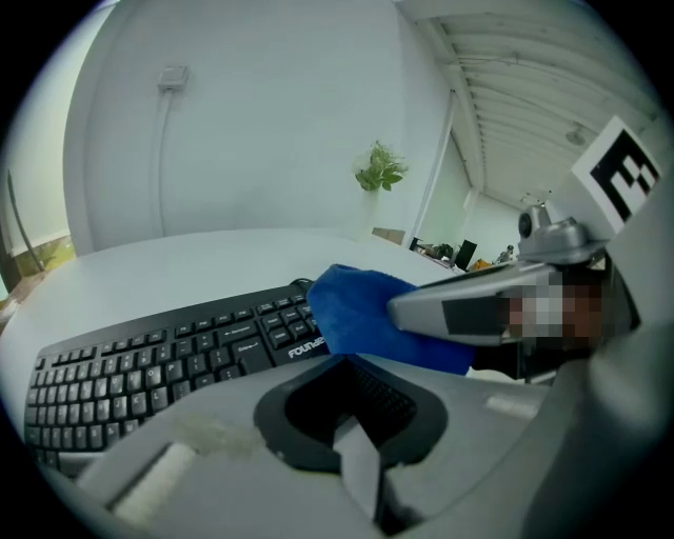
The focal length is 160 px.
| the blue cloth seen at <358, 306> distance to camera | 11 centimetres. |
| the spot at <474, 321> depth from viewpoint | 6 centimetres. |
| the green plant seen at <376, 173> to the blue cloth seen at <358, 306> straight line | 42 centimetres. |
| closest to lens, the spot at <276, 342> or the spot at <214, 201> | The spot at <276, 342>. |
| the spot at <318, 187>/the green plant seen at <376, 173> closer to camera | The green plant seen at <376, 173>. |
| closer: the spot at <371, 225> or the spot at <424, 222> | The spot at <371, 225>. |
| the spot at <467, 219> range from camera | 381 centimetres. |
